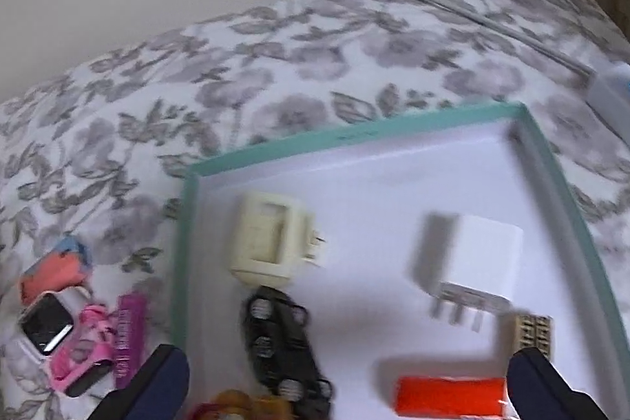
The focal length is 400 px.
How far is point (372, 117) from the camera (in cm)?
29.0
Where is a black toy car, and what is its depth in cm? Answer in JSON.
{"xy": [286, 349], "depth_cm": 18.4}
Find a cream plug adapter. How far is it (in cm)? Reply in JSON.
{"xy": [267, 245], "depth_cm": 21.7}
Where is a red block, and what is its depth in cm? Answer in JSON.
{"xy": [450, 396], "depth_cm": 16.1}
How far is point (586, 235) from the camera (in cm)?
19.0
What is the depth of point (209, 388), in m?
0.207
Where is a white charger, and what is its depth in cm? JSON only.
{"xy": [473, 268], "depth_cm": 19.0}
